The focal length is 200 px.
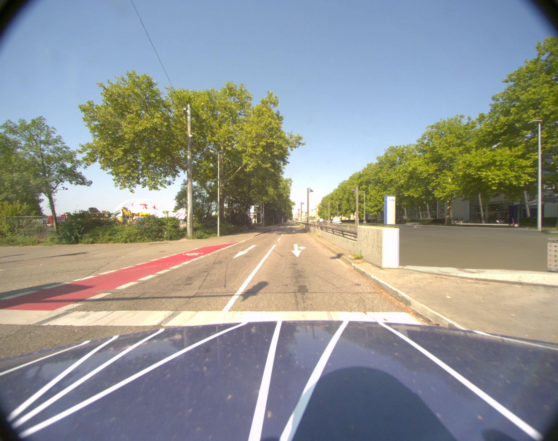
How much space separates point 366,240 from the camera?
19.7 ft

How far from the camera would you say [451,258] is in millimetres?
4311

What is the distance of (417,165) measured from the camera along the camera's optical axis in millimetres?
28691

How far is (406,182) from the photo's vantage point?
32852mm

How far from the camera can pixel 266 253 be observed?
1032 cm

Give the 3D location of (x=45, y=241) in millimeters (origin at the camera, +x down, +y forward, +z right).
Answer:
(1326, 13715, -16419)

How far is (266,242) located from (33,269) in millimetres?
11998

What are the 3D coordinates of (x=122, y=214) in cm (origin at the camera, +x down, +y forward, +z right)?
(-142, 3397, -2733)

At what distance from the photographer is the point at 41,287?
5540 millimetres

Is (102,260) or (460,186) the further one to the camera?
(460,186)

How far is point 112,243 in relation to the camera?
14196mm

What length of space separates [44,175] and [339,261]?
1949cm

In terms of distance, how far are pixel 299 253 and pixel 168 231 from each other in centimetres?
1152

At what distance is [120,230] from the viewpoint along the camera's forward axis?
14.6 metres

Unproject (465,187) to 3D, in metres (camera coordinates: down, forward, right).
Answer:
(-3.93, 21.61, 20.50)

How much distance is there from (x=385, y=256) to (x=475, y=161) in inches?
886

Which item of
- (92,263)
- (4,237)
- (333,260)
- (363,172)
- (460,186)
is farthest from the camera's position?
(363,172)

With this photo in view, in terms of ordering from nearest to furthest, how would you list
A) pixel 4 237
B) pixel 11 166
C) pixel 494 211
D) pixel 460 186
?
pixel 11 166 → pixel 4 237 → pixel 460 186 → pixel 494 211

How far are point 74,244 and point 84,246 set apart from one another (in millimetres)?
608

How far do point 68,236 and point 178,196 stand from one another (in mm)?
8332

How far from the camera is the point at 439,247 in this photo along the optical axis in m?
4.46

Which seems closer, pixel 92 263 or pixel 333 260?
pixel 333 260

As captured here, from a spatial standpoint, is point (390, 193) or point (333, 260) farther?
point (390, 193)
